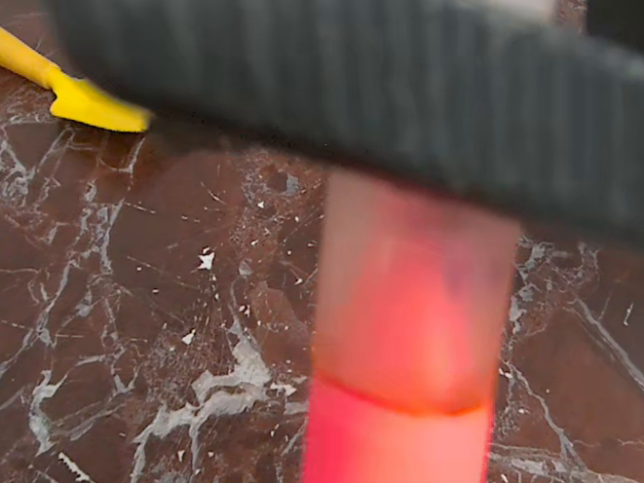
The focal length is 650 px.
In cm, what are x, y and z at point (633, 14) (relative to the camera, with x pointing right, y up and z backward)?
(3.5, 2.4, -7.3)

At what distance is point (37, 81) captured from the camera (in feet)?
1.542

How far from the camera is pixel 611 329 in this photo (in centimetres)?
35.2

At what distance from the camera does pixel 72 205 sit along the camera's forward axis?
404 mm

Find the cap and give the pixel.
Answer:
(410, 298)

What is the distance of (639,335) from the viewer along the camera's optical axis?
1.147ft

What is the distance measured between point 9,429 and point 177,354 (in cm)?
8.3

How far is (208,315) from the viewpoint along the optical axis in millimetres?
355

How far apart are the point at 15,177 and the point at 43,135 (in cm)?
3.9

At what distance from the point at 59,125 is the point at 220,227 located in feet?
0.471

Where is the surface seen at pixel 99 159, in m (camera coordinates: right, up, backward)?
(-0.142, 0.049, -0.431)

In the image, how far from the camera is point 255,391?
1.069 feet

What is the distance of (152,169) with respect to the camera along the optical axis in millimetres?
425

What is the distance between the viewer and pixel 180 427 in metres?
0.313
